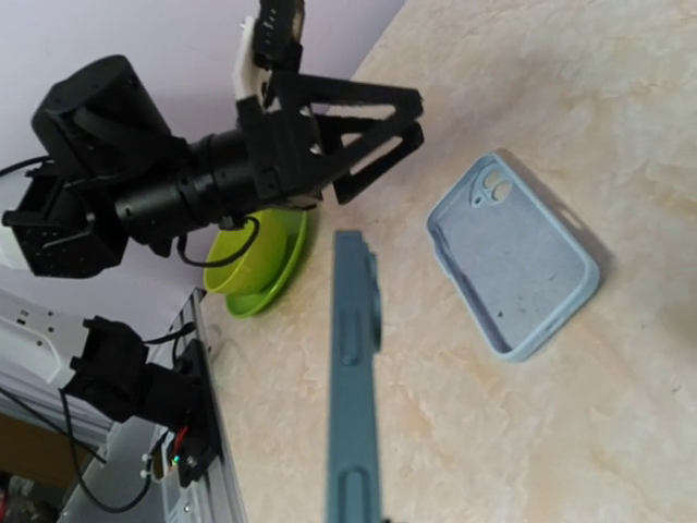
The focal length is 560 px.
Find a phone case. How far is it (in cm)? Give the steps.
Pixel: (524, 275)
Edge pixels: (462, 296), (552, 213)
Size in the image = √((552 - 462)² + (296 - 213)²) = 122 px
Actual size ≈ 7.6 cm
Distance = focal length × actual size / size in the image = 560 × 7.6 / 122 = 34.9 cm
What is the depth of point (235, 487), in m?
0.47
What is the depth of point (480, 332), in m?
0.32
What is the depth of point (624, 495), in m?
0.22
